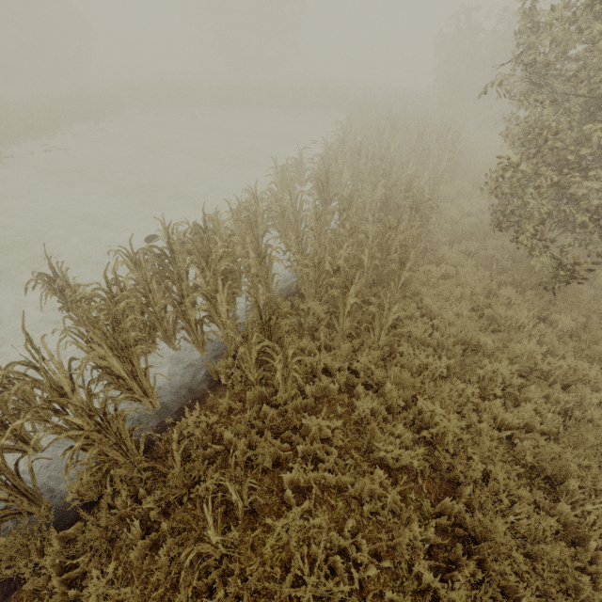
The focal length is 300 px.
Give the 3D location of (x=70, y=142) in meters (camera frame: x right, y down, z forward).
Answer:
(-14.67, -10.07, 19.12)

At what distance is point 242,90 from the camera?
1016 inches

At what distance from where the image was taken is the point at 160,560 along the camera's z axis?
2.97m

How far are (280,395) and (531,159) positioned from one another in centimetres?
598

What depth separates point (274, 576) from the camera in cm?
336

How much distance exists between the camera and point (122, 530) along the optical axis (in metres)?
3.68

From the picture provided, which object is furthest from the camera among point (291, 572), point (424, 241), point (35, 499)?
point (424, 241)

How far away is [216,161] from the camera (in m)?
16.6

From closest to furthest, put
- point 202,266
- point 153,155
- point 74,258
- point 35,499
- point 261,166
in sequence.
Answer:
point 35,499 → point 202,266 → point 74,258 → point 261,166 → point 153,155

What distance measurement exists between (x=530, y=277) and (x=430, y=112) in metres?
16.4

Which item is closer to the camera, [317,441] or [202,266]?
[317,441]

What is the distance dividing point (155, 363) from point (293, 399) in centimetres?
281

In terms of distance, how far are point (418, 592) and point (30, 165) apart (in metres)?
22.4

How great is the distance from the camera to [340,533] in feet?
11.8

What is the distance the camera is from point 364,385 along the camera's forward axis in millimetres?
5219

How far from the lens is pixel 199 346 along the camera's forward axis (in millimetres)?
5609

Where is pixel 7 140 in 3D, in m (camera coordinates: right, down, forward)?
(-16.20, -8.87, 16.64)

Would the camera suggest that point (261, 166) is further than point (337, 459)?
Yes

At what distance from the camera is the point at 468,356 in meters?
5.09

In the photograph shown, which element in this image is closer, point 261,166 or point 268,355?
point 268,355
